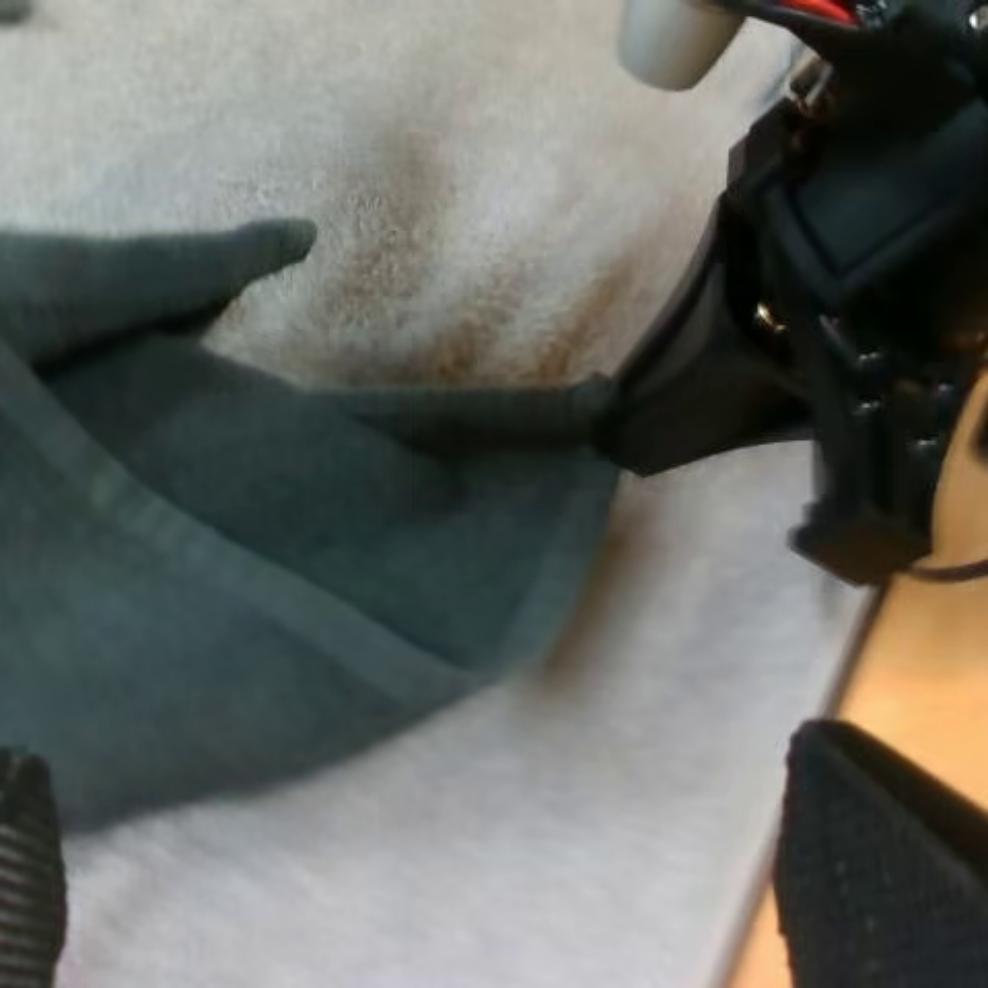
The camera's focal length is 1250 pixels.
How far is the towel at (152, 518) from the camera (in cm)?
35.2
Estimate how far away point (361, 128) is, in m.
0.443
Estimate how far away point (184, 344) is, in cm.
36.6
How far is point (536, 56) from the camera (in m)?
0.487
